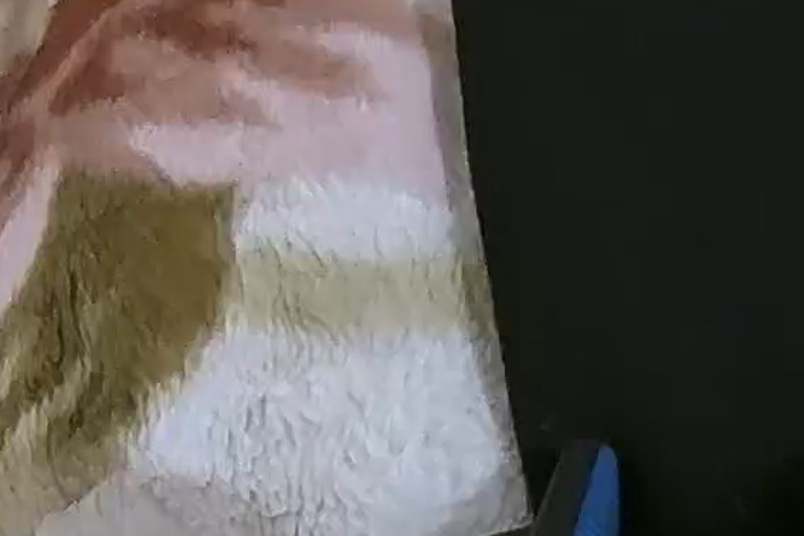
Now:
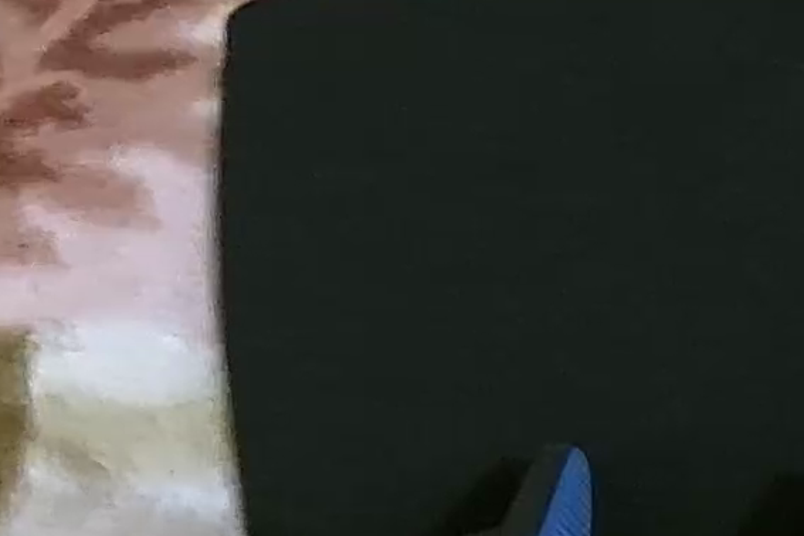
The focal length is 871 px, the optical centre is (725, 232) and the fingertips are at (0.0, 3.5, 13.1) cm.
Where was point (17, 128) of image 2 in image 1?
[210, 1]
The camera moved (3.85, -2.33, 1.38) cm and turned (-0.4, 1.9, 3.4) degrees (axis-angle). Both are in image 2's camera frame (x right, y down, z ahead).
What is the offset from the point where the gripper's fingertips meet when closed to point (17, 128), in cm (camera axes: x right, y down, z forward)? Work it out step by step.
Match in image 1: (210, 1)
Lens distortion: too large to triangulate
Estimated depth ~ 15.6 cm
Right of the camera ~ -16.9 cm
Down from the camera ~ -2.5 cm
Offset = (right, down, depth) - fingertips = (-16.9, -2.5, 15.6) - (0.0, 3.5, 13.1) = (-16.9, -6.0, 2.5) cm
Is that point where the fingertips would close? no
